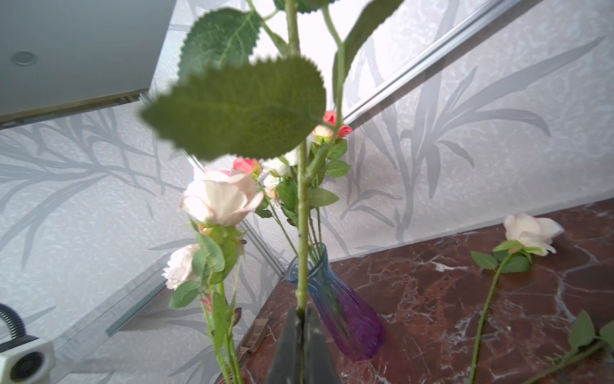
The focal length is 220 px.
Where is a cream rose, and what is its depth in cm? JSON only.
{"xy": [527, 229], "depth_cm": 38.4}
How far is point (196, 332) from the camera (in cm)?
76.5
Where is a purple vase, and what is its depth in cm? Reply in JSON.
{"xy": [348, 316], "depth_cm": 43.1}
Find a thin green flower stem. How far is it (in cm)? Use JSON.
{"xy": [499, 269], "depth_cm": 39.6}
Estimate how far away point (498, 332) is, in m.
0.339
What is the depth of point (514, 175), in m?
0.475
